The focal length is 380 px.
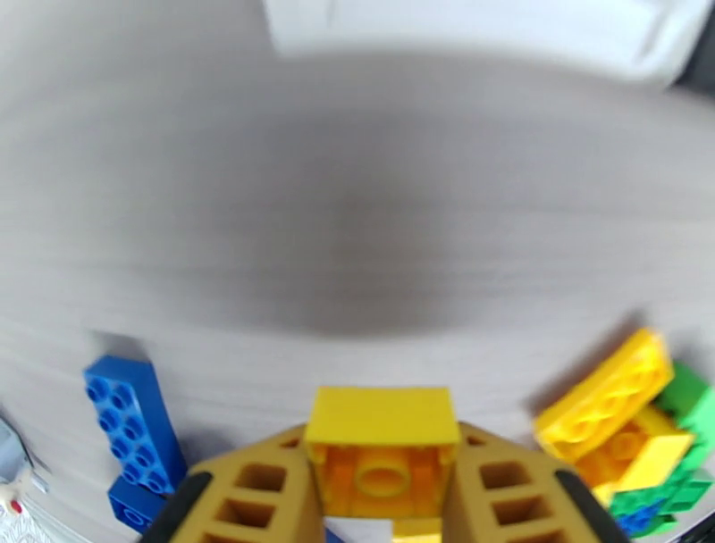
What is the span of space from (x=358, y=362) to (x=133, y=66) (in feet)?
0.477

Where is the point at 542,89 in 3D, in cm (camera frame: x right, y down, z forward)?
(5.9, -5.9, 10.9)

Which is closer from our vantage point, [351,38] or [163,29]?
[351,38]

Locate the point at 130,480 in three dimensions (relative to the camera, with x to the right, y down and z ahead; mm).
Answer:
(-118, 106, 124)

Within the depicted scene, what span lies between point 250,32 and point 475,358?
0.464 ft

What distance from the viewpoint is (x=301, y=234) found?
0.397ft

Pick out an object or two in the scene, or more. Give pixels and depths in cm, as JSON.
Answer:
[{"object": "small yellow lego", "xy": [382, 446], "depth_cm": 6.8}]

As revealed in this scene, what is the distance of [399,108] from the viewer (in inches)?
4.42

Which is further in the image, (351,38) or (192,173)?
(192,173)

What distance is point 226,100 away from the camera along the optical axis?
0.112 meters

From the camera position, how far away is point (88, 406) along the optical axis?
141 millimetres

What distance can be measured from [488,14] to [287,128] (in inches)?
2.81

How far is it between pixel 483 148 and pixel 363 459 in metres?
0.097

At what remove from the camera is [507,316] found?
0.127 m

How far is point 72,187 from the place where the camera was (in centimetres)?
11.7

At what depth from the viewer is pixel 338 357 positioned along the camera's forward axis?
130mm

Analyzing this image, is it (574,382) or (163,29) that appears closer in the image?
(163,29)

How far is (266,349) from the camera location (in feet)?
0.427
